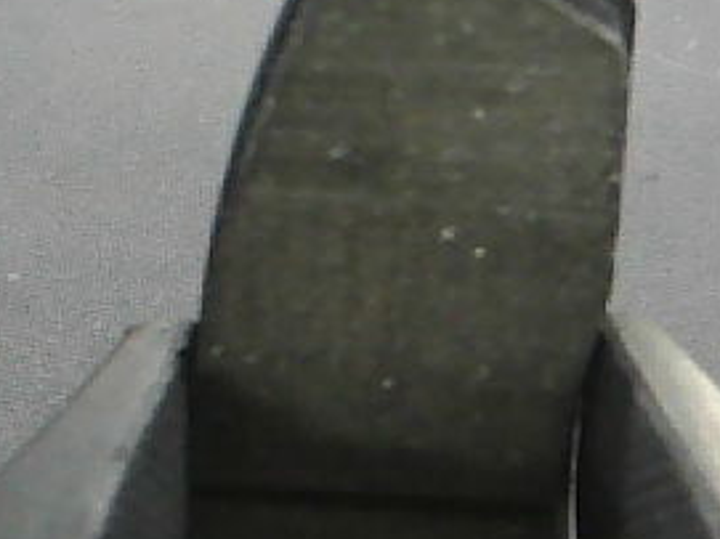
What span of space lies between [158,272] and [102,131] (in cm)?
9.0

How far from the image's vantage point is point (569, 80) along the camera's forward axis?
0.371ft

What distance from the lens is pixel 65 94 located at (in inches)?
22.42

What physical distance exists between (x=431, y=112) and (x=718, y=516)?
0.041 metres

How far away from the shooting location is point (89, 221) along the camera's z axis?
1.678 ft

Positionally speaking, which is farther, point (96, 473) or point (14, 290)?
point (14, 290)

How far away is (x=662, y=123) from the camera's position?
55.7 centimetres

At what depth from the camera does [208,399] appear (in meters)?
0.117

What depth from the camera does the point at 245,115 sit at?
11.3cm

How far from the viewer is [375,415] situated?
0.326 feet

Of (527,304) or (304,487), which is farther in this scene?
(527,304)

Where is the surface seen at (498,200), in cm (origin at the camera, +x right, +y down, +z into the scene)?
(1.2, -0.6, 11.5)

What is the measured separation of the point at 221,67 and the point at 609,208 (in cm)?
48.3

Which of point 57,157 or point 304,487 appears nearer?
point 304,487

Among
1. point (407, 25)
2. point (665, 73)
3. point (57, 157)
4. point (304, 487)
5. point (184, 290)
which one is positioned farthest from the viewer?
point (665, 73)

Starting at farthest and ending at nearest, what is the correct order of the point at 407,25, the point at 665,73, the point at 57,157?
1. the point at 665,73
2. the point at 57,157
3. the point at 407,25

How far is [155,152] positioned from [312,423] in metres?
0.455

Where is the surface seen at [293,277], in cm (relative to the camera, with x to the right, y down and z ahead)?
(-0.6, 0.1, 11.4)

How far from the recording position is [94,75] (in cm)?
57.9

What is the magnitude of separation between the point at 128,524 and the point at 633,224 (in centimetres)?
43.4

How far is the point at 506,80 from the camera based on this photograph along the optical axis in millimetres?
112

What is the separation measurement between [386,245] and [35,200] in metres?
0.426

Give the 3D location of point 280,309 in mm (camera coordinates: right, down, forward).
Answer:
(-7, 3, 114)
